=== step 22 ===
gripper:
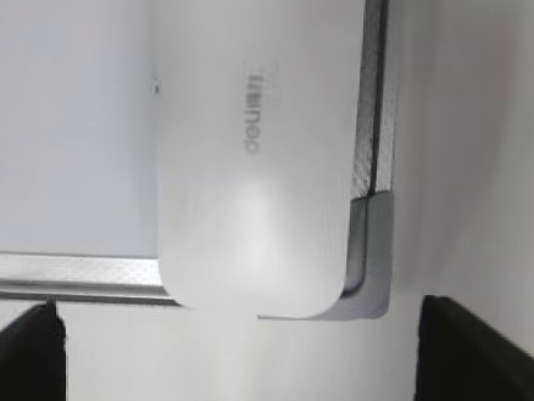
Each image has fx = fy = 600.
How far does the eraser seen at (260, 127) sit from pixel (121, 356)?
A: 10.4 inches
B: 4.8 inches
B
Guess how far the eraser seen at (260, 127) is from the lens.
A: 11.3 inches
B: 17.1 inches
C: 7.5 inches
C
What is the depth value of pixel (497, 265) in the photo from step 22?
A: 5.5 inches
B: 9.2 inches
B
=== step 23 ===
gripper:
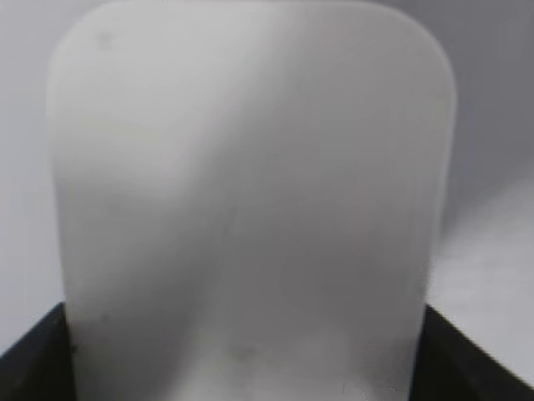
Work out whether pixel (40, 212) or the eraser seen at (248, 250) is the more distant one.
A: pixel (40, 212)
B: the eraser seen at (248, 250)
A
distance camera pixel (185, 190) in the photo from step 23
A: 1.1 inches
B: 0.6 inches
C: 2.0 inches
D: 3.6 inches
D
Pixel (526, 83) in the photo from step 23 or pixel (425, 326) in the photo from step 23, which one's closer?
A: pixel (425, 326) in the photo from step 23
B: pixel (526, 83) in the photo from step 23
A
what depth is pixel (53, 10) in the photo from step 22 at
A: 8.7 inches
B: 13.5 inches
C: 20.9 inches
A
